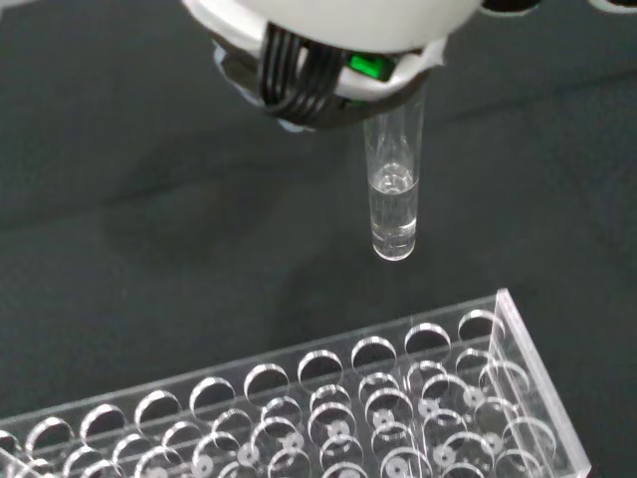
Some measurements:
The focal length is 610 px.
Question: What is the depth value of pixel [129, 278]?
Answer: Pixel [129, 278] sits about 0.396 meters away.

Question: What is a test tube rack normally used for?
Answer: It is used to hold test tubes upright and keep them organised.

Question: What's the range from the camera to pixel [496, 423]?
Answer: 0.299 meters.

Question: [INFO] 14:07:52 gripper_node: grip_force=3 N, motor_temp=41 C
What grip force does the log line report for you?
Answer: The log line reports a grip force of 3 N.

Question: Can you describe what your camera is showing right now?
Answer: A clear tube partly filled with colourless liquid is held upright below a white and black gripper, with a transparent rack full of round holes in front of it on a dark surface.

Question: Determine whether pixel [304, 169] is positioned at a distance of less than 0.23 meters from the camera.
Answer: no

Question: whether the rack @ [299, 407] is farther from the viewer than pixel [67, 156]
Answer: no

